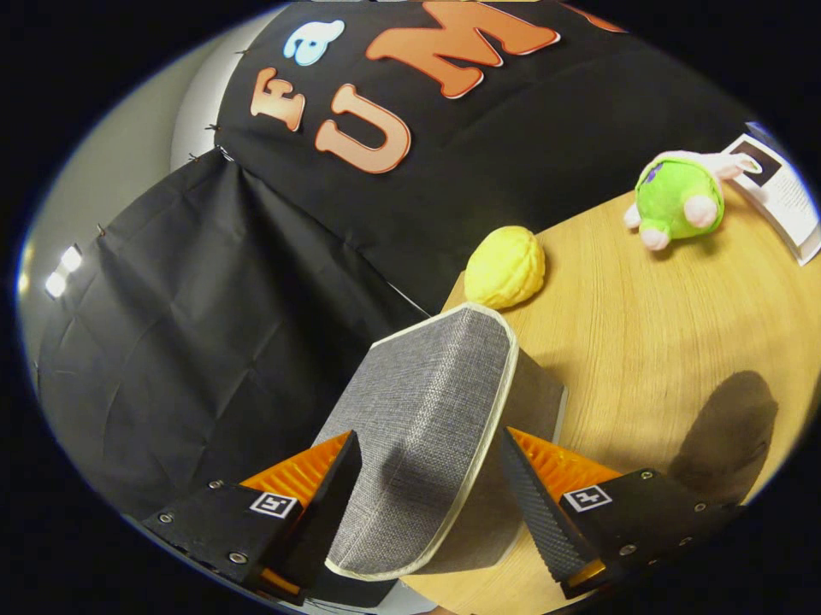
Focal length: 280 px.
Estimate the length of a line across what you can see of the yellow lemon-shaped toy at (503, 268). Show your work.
True size ≈ 14.2 cm
Edge pixels: (465, 268), (546, 268)
Size in the image = 546 - 465 = 81 px
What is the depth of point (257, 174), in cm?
88.3
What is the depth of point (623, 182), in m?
0.423
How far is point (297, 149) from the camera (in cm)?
73.4
